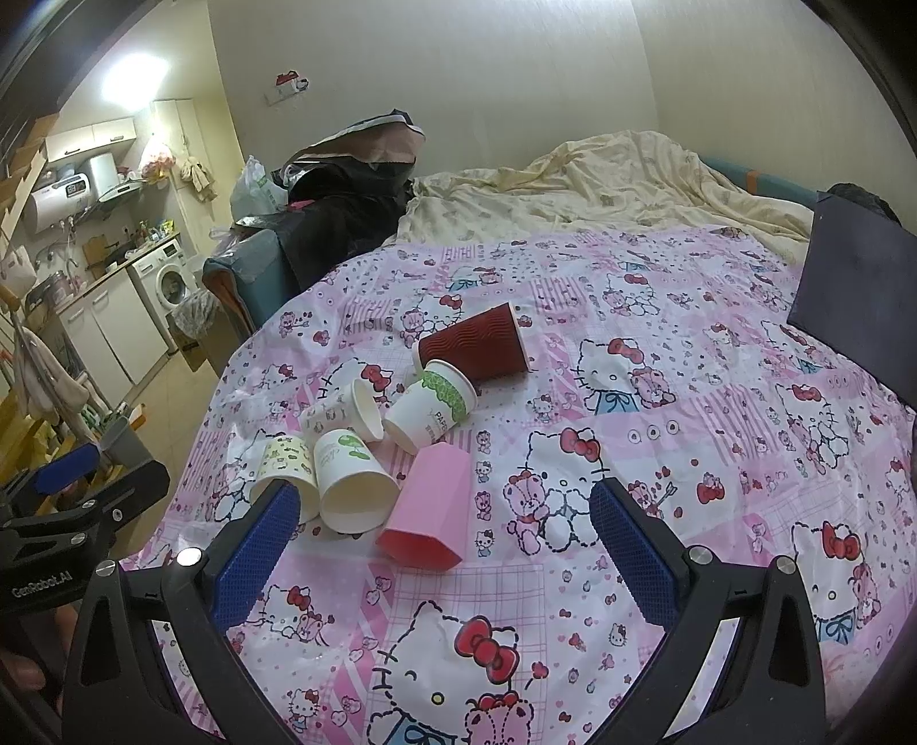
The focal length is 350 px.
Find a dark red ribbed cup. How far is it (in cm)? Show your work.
Pixel: (485, 348)
Endpoints: (415, 367), (520, 336)
Span in pixels = √((520 - 415)² + (367 - 336)²) = 109 px
Actual span ≈ 12.8 cm
Depth = focal length × actual span / span in pixels = 350 × 12.8 / 109 = 41.1 cm
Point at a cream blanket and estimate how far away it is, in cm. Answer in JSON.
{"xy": [631, 182], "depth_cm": 107.6}
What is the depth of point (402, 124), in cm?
95.4
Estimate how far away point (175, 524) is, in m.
0.326
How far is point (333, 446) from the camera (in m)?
0.304
